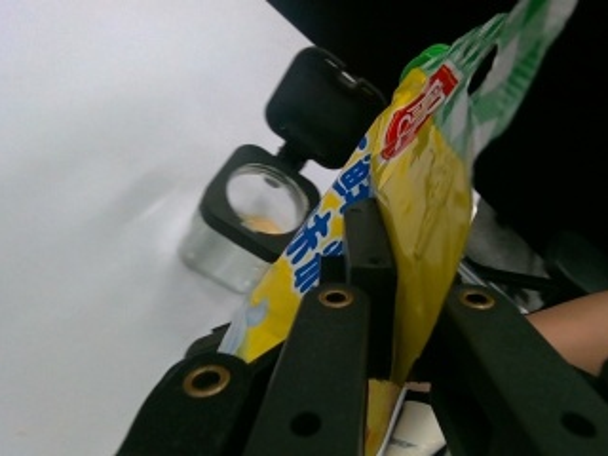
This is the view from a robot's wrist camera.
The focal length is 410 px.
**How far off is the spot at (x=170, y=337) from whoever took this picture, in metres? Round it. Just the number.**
0.30

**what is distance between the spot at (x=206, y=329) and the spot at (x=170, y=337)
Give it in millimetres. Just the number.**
26

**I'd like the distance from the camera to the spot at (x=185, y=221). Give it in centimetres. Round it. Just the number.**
35

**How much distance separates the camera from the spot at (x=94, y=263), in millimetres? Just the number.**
301

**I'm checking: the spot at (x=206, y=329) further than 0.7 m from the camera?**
nope

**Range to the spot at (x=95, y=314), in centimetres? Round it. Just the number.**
29

